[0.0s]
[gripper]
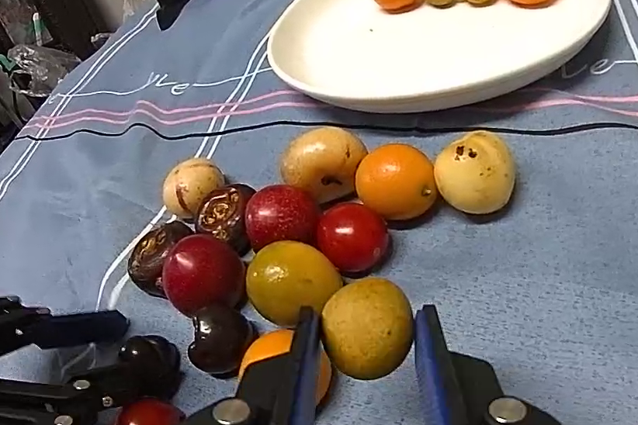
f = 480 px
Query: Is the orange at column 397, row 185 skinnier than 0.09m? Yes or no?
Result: Yes.
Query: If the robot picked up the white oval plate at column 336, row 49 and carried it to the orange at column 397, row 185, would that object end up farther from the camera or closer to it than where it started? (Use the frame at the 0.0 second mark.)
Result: Closer.
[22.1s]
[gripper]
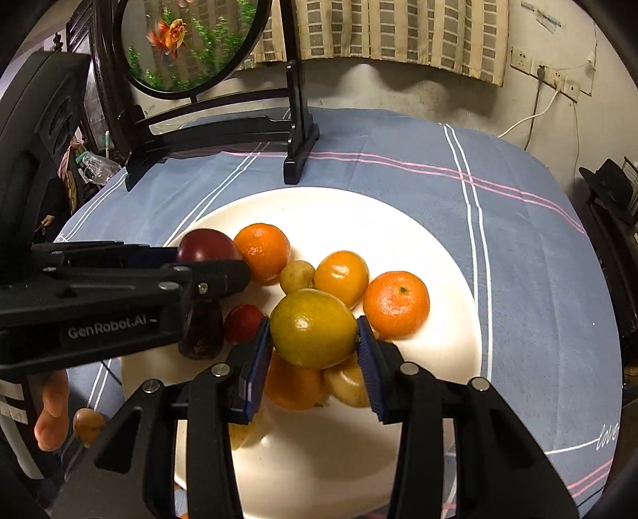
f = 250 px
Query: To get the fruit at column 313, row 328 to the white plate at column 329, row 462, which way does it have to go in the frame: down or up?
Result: Down.
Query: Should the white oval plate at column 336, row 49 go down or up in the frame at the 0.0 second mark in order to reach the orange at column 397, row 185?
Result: Down.
